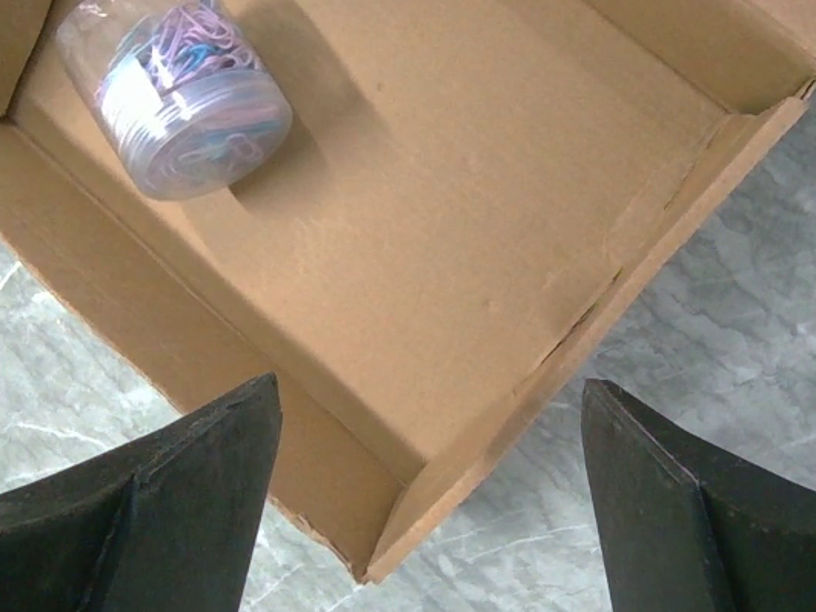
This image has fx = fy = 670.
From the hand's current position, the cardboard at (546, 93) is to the right.
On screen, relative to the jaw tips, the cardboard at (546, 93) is higher.
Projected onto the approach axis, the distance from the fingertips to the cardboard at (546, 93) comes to 12 centimeters.
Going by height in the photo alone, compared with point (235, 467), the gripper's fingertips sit higher.
